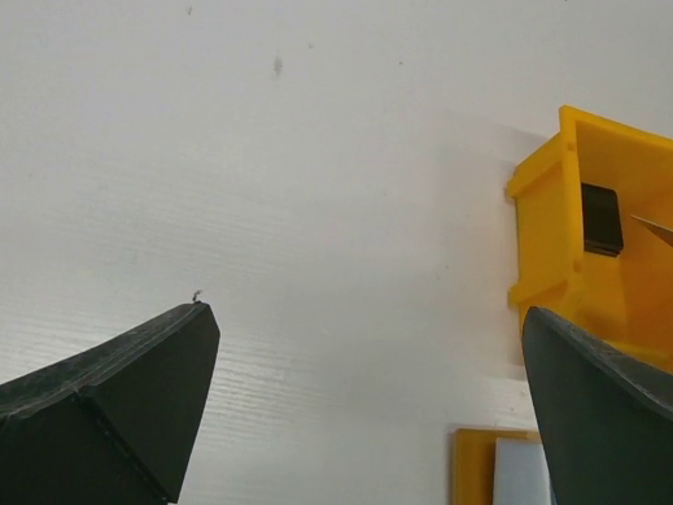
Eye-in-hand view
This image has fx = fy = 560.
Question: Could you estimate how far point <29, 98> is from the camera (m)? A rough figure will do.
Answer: Maybe 0.36 m.

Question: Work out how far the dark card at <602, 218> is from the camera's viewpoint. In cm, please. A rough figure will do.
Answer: Depth: 44 cm.

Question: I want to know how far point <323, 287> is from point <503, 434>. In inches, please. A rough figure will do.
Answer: I'd say 6 in.

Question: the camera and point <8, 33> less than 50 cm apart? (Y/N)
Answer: Y

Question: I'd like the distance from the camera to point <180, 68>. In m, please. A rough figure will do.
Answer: That's 0.40 m.

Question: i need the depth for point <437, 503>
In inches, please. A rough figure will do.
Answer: Close to 13 in.

